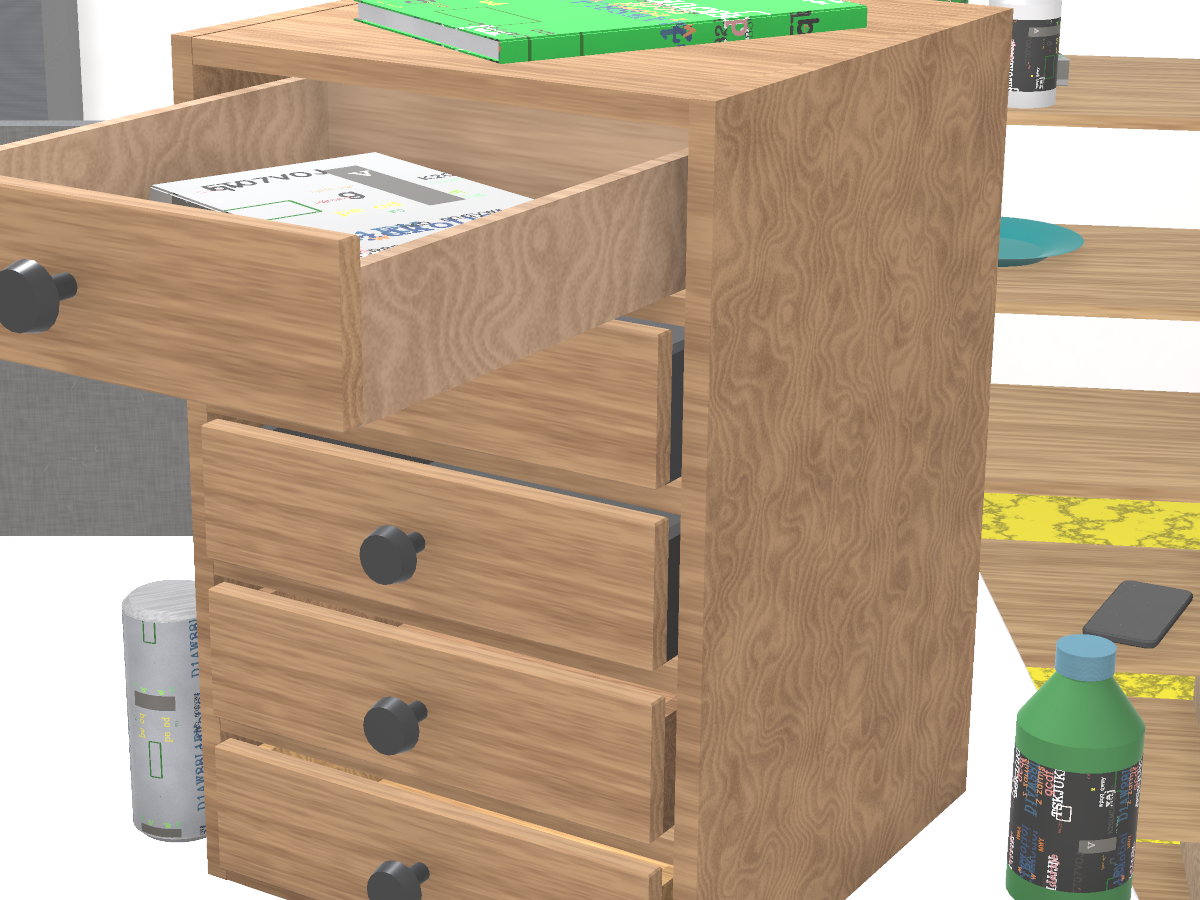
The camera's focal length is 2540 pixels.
**Estimate, in the real 3D scene, the distance from the bottle @ (1076, 781) to the point at (182, 581). Answer in meters. Leave out the unit.**
0.48

**Give me the depth of the point at (286, 479). Answer in meters. Leave out the unit.**
1.21

**From the camera, how far is the can @ (164, 710) in meters? Leave out the unit.**
1.33

